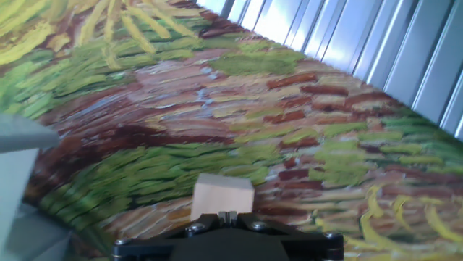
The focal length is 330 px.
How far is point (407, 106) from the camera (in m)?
0.377
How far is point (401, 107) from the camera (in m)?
0.378
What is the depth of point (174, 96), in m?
0.381
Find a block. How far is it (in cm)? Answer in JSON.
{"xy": [224, 193], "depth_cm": 32.8}
